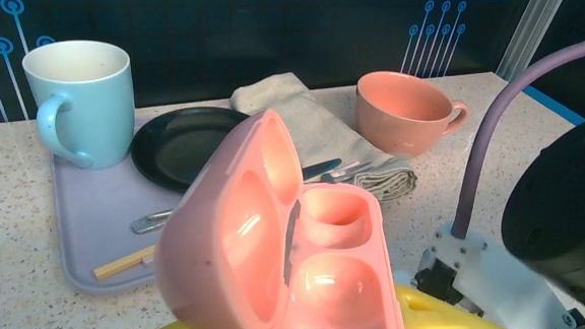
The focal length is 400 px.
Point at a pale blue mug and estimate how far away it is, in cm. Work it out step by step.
Location: (86, 117)
Opposite edges: (73, 40), (88, 168)
Apparent span = √((88 - 73)² + (168 - 40)²) = 129 px
Real span ≈ 12.1 cm
Depth = focal length · real span / apparent span = 400 · 12.1 / 129 = 37.5 cm
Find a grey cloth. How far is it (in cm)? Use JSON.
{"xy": [321, 137], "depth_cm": 46.7}
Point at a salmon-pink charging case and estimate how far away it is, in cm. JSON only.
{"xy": [271, 261], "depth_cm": 6.7}
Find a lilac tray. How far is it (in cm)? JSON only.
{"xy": [98, 203], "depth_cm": 35.8}
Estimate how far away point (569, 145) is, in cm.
13.4
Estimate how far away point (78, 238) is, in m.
0.327
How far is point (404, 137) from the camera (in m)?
0.445
